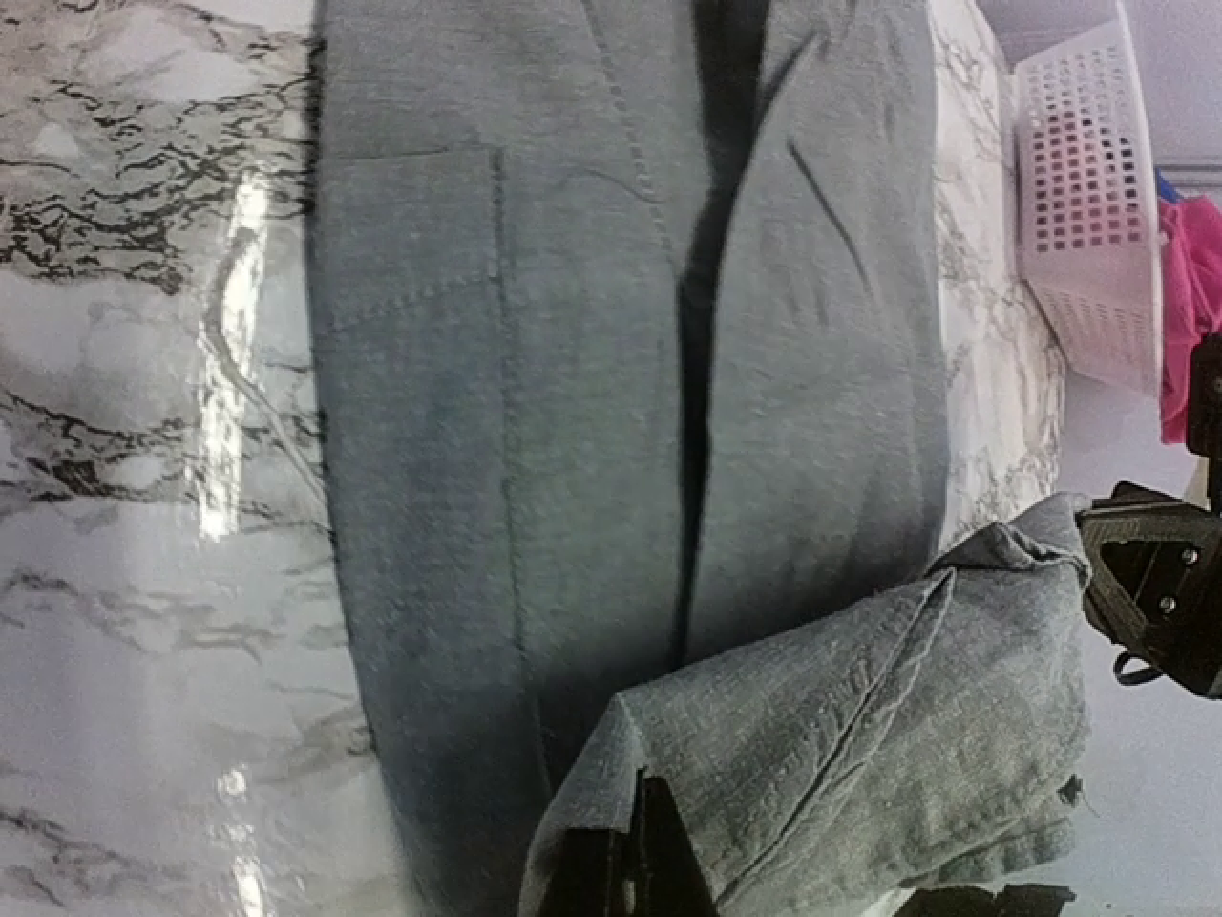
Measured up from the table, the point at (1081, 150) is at 5.6 cm.
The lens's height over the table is 11.0 cm.
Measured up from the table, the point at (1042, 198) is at 2.4 cm.
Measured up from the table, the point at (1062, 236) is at 3.8 cm.
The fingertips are 4.8 cm off the table.
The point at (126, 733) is 0.0 cm above the table.
